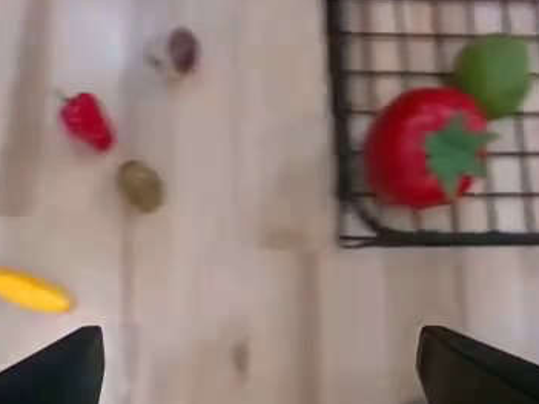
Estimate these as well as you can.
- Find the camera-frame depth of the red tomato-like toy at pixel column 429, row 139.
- 0.262 m.
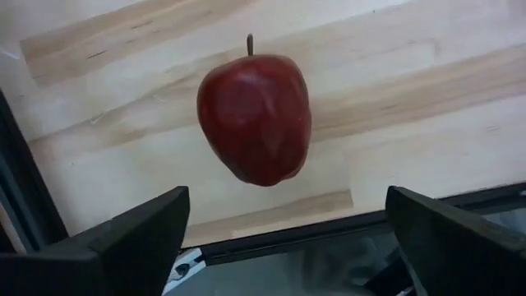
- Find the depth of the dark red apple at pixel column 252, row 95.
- 0.134 m.
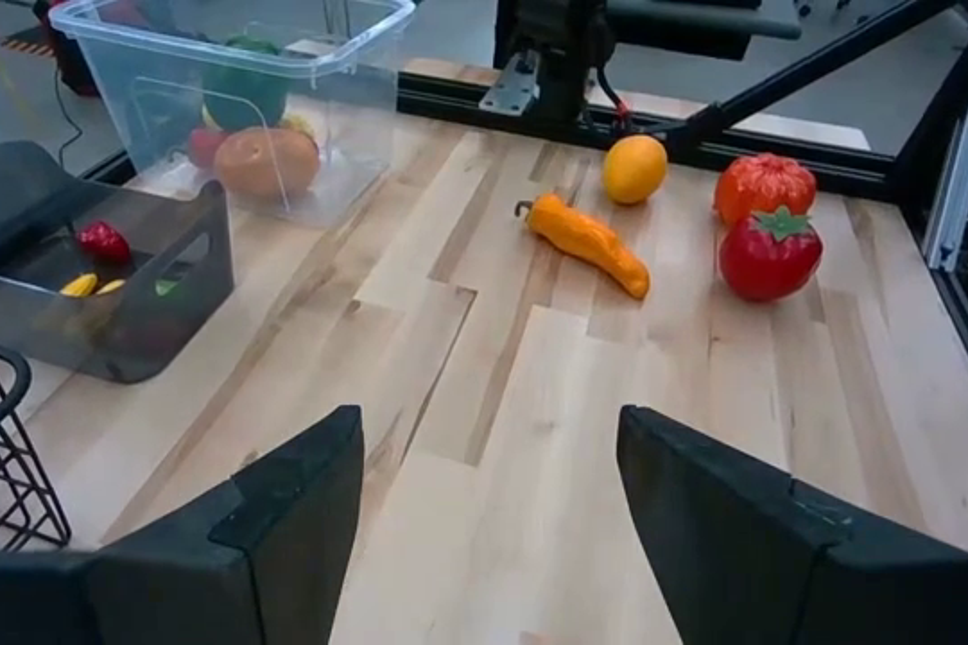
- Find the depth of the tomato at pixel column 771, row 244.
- 0.425 m.
